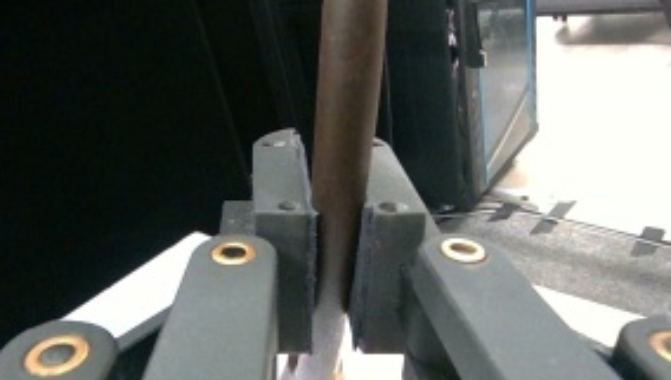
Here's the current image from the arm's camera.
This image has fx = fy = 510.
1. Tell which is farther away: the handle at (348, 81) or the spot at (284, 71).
The spot at (284, 71).
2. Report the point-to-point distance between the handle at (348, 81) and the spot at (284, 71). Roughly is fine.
Approx. 4 feet.
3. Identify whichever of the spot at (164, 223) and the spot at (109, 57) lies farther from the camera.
The spot at (164, 223).
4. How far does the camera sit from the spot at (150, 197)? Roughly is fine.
Approx. 4 feet.
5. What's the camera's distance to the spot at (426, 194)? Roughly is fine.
Approx. 6 feet.
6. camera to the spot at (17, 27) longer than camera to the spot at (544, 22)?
No.
